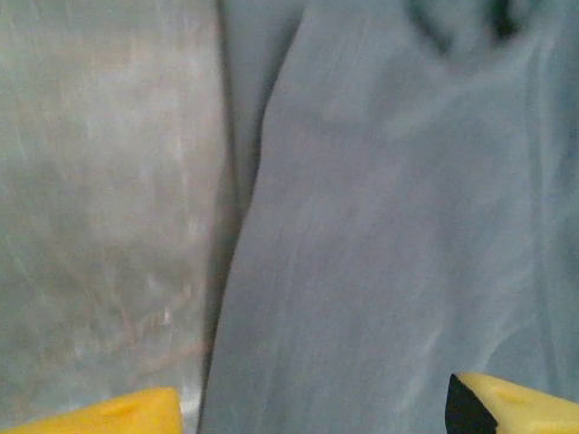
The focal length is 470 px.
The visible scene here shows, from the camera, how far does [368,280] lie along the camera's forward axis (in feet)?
0.65

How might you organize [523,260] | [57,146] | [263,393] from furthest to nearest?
1. [523,260]
2. [263,393]
3. [57,146]

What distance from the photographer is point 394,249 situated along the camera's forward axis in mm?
204

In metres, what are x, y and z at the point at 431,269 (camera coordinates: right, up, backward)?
(0.066, -0.025, -0.215)

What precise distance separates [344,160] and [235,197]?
49 mm

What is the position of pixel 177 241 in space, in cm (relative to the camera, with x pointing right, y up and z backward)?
(-3.8, -0.8, -16.0)

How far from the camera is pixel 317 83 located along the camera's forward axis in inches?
7.18

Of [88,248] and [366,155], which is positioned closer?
[88,248]

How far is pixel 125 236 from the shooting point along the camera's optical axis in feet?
0.50

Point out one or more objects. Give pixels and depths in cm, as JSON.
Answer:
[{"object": "cloth", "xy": [407, 237], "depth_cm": 20.7}]

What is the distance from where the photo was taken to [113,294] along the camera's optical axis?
15.1 centimetres

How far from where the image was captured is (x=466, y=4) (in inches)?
8.58

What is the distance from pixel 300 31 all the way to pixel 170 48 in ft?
0.17

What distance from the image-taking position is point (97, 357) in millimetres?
150

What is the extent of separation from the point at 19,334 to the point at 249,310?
0.242ft

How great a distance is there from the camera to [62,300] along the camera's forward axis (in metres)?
0.14

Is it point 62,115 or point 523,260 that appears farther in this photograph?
point 523,260

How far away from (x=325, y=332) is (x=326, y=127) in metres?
0.08
